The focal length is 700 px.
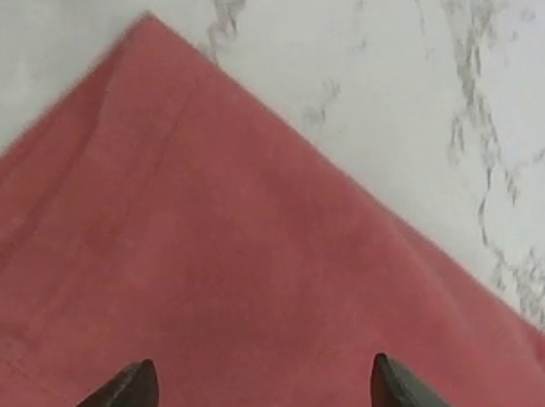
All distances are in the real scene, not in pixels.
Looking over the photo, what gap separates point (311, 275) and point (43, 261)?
8.7 centimetres

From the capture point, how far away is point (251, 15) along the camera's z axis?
25.3 centimetres

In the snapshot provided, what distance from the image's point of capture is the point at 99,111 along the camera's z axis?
0.229 metres

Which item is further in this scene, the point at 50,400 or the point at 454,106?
the point at 454,106

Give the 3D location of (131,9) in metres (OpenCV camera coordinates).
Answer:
(-0.047, -0.063, 0.241)

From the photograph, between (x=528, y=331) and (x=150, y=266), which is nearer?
(x=150, y=266)

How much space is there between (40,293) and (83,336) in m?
0.018

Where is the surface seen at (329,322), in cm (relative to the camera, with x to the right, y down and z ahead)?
(1.9, 4.1, 23.6)

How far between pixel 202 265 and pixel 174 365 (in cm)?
3.4

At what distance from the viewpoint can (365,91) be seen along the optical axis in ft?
0.851

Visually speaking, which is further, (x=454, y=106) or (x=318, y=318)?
(x=454, y=106)

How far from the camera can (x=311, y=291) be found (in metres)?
0.237

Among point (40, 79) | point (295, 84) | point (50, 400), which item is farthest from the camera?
point (295, 84)

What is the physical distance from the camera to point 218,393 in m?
0.219

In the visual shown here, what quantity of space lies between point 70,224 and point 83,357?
4.2 centimetres

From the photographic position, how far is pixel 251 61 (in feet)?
0.818

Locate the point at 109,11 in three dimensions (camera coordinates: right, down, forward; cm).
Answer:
(-5.3, -6.2, 23.8)

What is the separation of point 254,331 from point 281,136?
0.067 metres

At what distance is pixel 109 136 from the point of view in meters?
0.228

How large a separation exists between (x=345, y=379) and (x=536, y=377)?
76 millimetres

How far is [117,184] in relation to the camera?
226 mm

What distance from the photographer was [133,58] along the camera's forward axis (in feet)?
0.775

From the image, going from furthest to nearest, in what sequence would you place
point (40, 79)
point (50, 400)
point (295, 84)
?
point (295, 84) > point (40, 79) > point (50, 400)
